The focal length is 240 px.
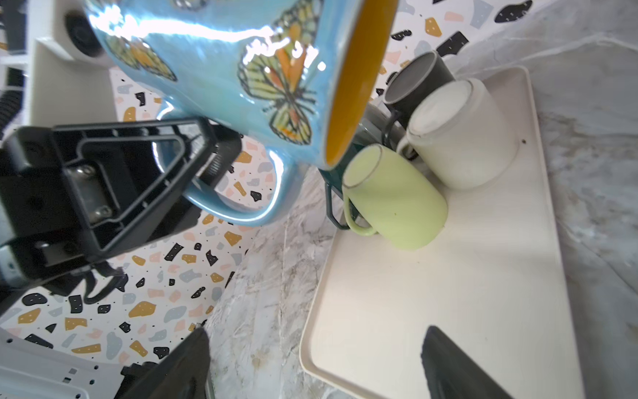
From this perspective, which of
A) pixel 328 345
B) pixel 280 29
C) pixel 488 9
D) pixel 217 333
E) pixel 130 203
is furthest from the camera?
pixel 217 333

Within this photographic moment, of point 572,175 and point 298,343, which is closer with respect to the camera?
point 572,175

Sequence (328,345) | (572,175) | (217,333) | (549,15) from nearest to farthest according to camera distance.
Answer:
(572,175) → (328,345) → (549,15) → (217,333)

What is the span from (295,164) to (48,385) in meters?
0.492

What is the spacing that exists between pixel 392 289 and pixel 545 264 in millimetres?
137

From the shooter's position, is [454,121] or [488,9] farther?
[488,9]

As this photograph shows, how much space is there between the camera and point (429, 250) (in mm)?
271

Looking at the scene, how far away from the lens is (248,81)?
85 millimetres

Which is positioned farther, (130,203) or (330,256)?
(330,256)

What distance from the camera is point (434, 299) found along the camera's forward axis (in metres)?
0.237

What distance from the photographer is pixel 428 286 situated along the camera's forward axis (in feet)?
0.818

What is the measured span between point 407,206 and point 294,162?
7.15 inches

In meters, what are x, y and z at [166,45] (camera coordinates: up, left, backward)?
(0.053, 0.056, -0.089)

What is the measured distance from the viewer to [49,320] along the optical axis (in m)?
0.592

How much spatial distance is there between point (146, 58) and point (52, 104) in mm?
83

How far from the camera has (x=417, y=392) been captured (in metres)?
0.205

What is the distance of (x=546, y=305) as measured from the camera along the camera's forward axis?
0.574 feet

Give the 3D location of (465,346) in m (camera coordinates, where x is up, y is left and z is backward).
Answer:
(-0.111, -0.118, -0.198)

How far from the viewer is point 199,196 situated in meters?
0.128

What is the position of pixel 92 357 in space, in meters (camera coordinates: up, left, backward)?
(-0.383, 0.588, -0.627)

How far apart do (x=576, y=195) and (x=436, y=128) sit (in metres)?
0.119

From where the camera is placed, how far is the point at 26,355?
330mm

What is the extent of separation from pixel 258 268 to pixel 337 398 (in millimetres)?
404
